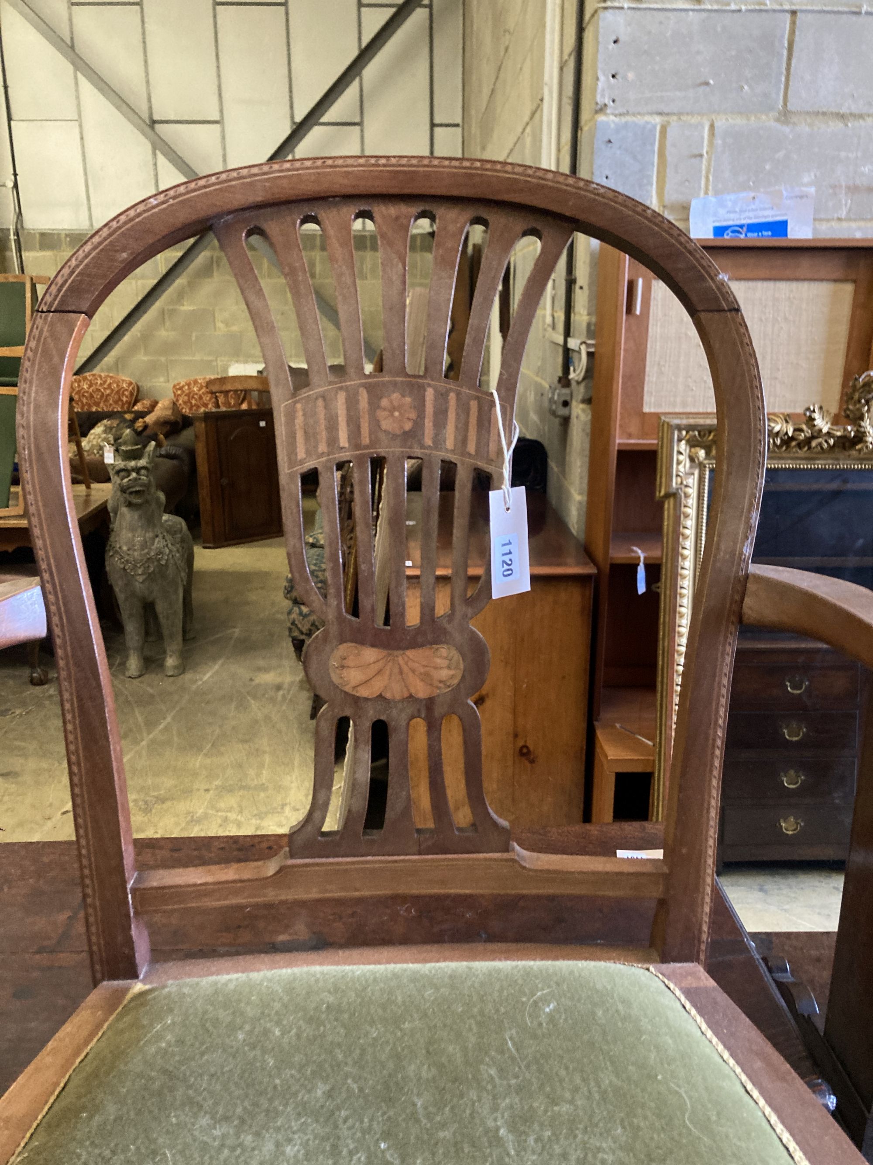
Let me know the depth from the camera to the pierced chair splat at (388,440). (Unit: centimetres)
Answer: about 66.2cm
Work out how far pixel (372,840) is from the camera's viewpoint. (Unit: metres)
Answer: about 0.695m
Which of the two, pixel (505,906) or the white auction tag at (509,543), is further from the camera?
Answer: pixel (505,906)
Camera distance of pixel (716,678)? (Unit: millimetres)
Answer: about 663mm
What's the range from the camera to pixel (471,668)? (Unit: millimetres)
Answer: about 688mm
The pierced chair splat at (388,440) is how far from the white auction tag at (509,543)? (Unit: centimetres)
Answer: about 10.0cm
